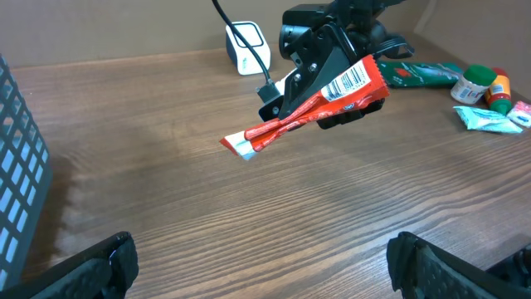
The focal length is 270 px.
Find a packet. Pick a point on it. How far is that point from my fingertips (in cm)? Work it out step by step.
Where the fingertips would meet: at (263, 245), depth ≈ 9.5 cm
Packet: at (357, 88), depth ≈ 18.8 cm
Ahead = object depth - fingertip depth = 18.8 - 9.5 = 9.3 cm
Right of the fingertips ≈ 6.5 cm
Down from the fingertips ≈ -7.7 cm
Straight-line distance = √(ahead² + right² + down²) = √(9.3² + 6.5² + (-7.7)²) = 13.7 cm
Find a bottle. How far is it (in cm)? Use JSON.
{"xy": [499, 92], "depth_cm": 67.9}
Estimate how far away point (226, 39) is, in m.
0.68
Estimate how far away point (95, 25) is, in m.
0.60
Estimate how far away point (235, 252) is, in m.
0.37
